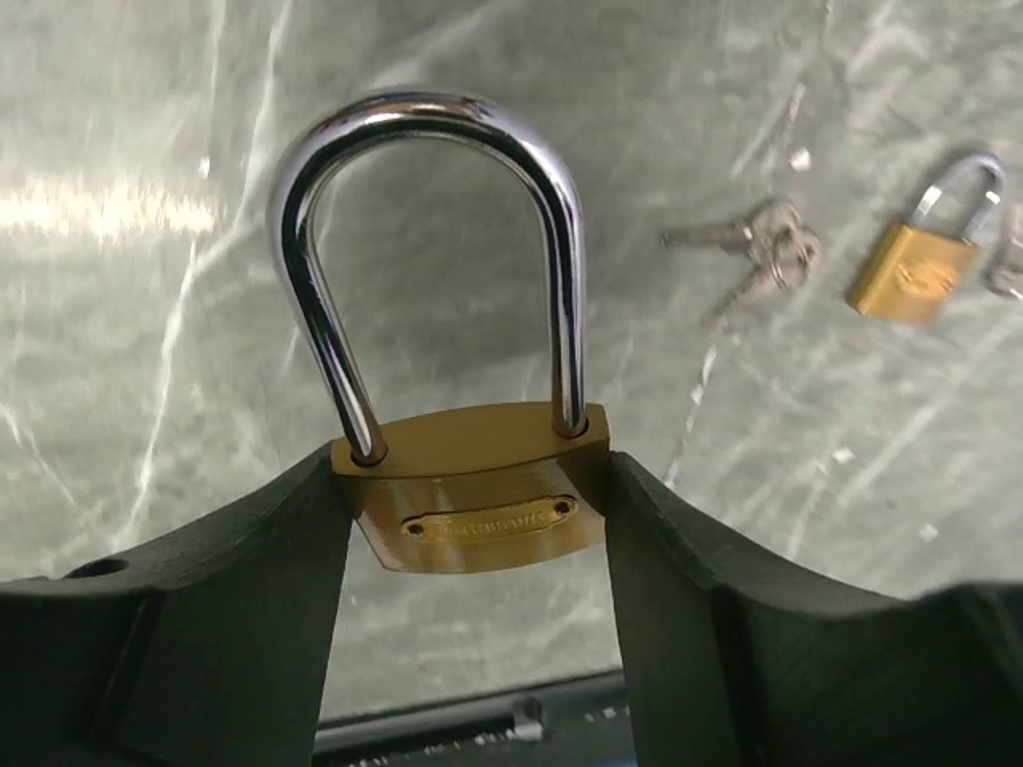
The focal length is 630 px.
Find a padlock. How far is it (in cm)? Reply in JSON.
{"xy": [481, 488], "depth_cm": 12.6}
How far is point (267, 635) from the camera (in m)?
0.093
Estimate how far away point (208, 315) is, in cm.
16.5
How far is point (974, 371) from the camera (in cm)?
26.3
